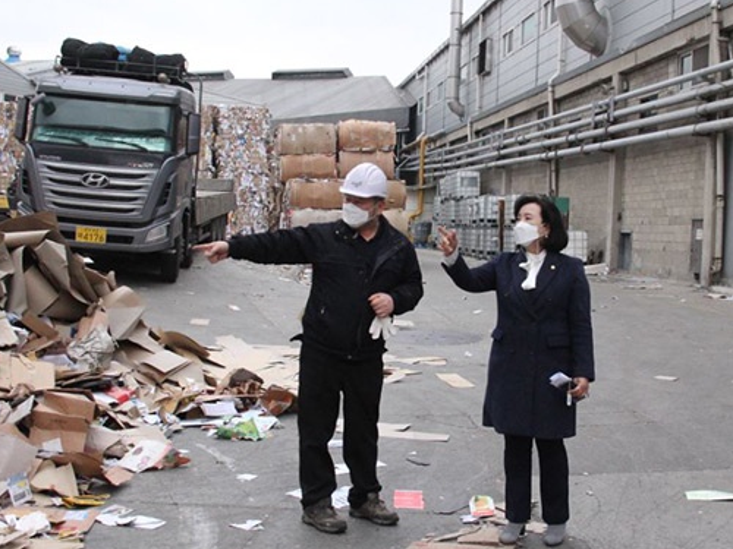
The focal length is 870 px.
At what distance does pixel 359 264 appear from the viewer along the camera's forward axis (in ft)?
14.9

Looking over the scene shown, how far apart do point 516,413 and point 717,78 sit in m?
14.9

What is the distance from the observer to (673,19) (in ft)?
63.9

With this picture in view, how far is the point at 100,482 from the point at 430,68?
42539mm

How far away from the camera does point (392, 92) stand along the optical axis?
50090 mm

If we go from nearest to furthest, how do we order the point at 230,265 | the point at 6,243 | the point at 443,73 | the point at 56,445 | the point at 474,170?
the point at 56,445 → the point at 6,243 → the point at 230,265 → the point at 474,170 → the point at 443,73

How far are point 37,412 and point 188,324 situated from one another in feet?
19.8

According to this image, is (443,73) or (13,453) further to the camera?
(443,73)

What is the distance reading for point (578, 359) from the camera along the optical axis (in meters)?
4.24

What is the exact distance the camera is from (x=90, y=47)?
1471cm

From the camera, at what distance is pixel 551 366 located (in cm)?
424

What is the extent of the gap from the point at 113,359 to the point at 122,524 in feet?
10.6

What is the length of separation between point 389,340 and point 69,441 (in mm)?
6509

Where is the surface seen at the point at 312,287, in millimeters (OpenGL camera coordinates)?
(-286, -71, -4667)

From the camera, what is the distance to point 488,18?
1410 inches

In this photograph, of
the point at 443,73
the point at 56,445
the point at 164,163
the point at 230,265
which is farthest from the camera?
the point at 443,73

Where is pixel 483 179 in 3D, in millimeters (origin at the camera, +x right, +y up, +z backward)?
(4759, 3889, -35293)

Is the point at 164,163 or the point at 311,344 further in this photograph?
the point at 164,163

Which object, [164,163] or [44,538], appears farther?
[164,163]

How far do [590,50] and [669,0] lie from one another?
4208 mm

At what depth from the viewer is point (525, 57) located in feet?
101

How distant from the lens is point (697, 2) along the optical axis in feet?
61.5

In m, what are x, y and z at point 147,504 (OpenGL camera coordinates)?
(-1.21, -1.27, -4.84)
